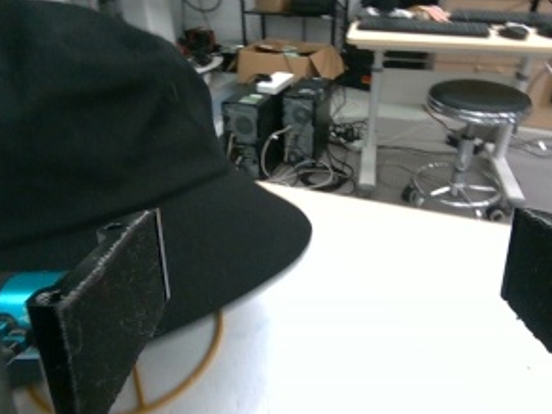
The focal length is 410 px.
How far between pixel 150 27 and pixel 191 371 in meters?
3.044

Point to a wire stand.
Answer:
(174, 379)

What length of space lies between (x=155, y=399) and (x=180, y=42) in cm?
328.1

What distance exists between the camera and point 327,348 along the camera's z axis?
13.18 inches

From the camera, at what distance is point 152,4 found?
2845mm

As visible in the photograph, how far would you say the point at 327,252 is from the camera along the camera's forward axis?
43.6 centimetres

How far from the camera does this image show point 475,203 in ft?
4.767

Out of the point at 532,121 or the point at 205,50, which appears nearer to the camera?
the point at 532,121

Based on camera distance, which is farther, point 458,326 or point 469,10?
point 469,10

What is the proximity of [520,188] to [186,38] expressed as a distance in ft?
8.726

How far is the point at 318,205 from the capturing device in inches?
20.18

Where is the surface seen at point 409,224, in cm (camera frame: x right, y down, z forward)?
(15.6, 2.0, 47.5)

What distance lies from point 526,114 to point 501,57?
1123mm

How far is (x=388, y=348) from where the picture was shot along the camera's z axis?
1.092 ft

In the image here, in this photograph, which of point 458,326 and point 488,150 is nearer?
point 458,326

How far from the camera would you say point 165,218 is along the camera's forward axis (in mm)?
210

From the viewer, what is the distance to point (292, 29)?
3195 mm

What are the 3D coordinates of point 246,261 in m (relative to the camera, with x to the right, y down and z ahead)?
(-0.015, 0.028, 0.214)
